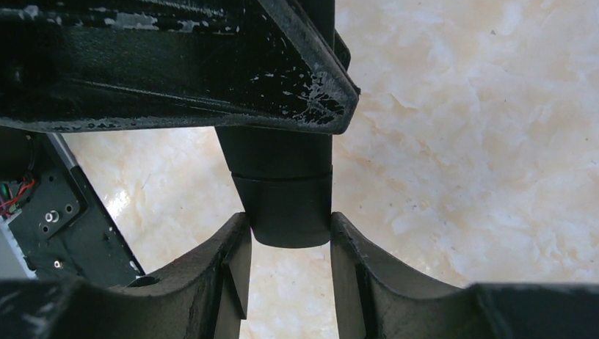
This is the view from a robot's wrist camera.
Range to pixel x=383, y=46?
Pixel x=383, y=46 sits about 276 millimetres away.
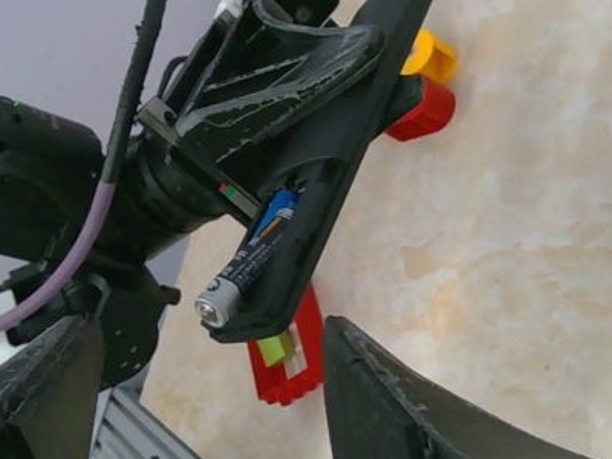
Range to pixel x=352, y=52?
Pixel x=352, y=52 sits about 210 millimetres away.
